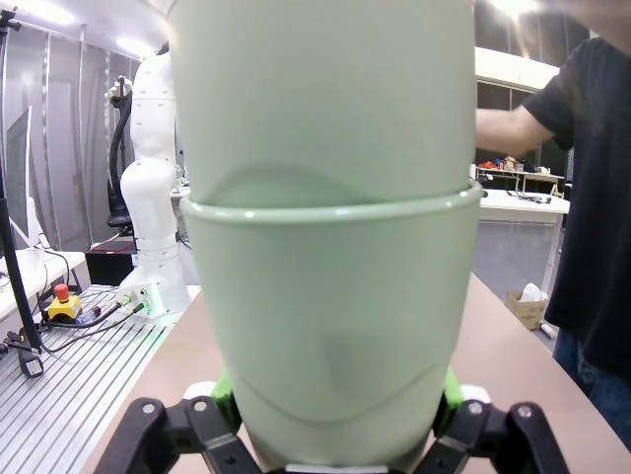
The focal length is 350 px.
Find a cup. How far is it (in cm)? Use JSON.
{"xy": [333, 303], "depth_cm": 6.8}
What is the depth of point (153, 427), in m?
0.083
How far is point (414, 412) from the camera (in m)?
0.086
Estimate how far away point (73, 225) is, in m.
3.548
